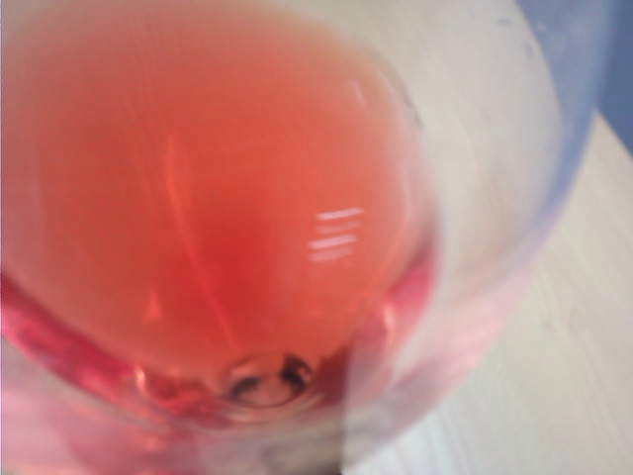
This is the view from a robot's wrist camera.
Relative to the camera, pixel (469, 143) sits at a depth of four hundred sixteen millimetres.
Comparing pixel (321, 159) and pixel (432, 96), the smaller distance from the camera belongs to pixel (321, 159).
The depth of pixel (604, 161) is four hundred sixty-four millimetres.
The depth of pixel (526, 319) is three hundred thirty millimetres.
